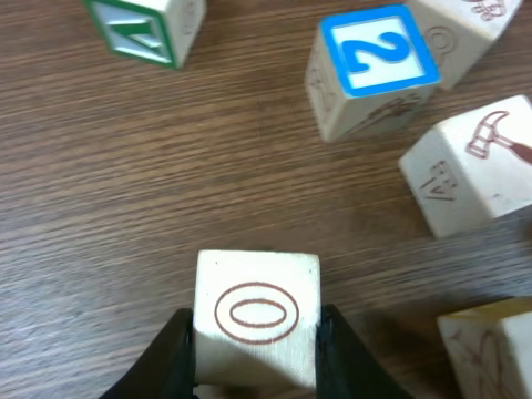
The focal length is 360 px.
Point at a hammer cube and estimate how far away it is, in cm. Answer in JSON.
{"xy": [486, 165], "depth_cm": 9.8}
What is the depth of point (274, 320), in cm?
8.6
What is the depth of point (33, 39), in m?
0.146
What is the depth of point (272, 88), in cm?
14.1
